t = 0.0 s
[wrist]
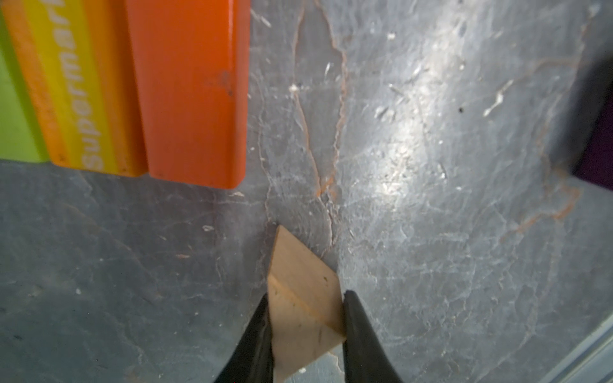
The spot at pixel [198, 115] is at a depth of 0.065 m.
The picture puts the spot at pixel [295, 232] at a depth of 0.098 m.
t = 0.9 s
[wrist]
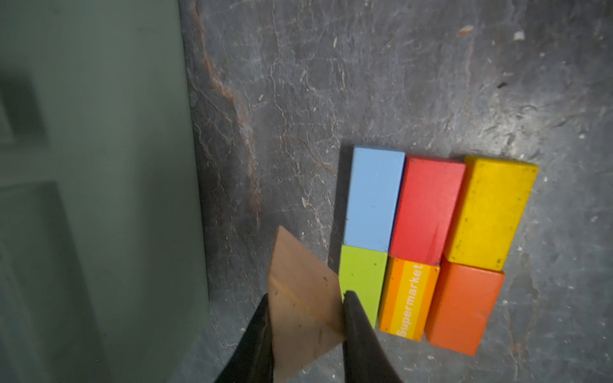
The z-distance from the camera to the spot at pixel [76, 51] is 0.082 m.
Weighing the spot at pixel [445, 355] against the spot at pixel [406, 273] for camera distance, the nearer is the spot at pixel [406, 273].
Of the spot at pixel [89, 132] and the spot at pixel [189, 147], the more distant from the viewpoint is the spot at pixel [189, 147].
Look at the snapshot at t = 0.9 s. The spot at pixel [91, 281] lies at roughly 0.093 m from the camera.
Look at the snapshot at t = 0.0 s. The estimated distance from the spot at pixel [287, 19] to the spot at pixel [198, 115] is 0.039 m.
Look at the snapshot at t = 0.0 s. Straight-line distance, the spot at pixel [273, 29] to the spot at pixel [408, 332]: 0.153 m.
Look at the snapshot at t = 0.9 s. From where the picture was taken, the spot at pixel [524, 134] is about 0.118 m away.
